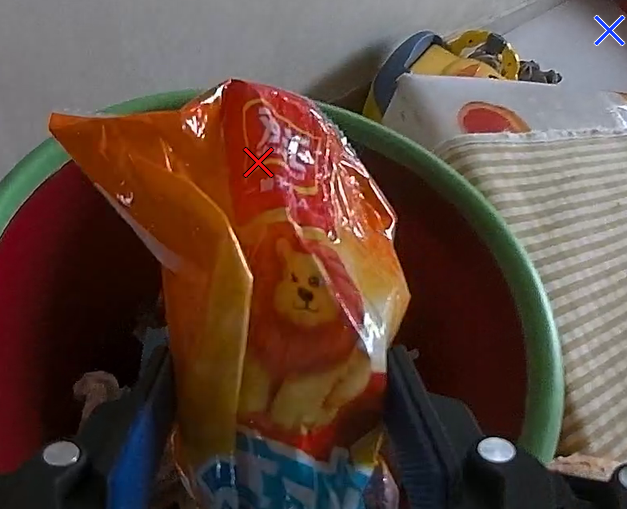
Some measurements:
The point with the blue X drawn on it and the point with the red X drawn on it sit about 2.216 meters from each other.
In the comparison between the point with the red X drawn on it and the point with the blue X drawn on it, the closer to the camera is the point with the red X drawn on it.
